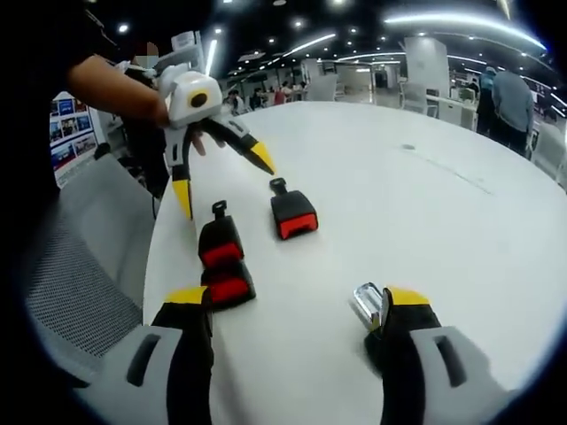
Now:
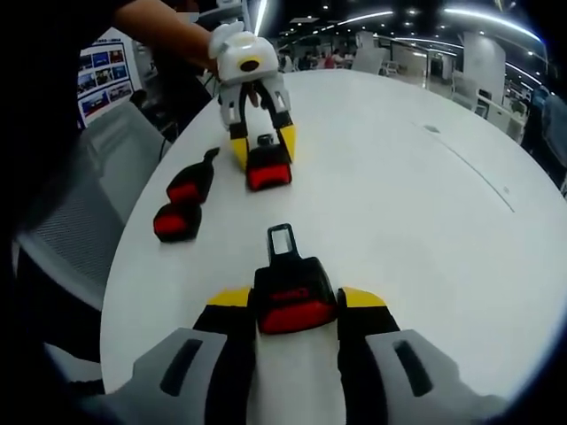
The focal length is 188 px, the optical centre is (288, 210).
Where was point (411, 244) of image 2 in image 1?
[433, 246]
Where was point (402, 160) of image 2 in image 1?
[397, 182]
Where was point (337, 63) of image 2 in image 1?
[287, 95]
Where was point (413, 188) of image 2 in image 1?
[415, 203]
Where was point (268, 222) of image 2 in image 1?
[320, 264]
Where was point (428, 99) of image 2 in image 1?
[391, 116]
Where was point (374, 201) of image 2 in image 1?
[394, 223]
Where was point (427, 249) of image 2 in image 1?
[445, 245]
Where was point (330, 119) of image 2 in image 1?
[317, 157]
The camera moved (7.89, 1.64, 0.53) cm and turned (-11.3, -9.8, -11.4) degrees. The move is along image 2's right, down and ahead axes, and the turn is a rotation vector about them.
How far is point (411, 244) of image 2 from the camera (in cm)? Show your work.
Match in image 1: (433, 246)
Lens distortion: too large to triangulate
Depth by eye ≈ 14.3 cm
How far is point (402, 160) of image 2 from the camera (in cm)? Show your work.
Match in image 1: (397, 182)
Lens distortion: too large to triangulate
Depth by eye ≈ 23.7 cm
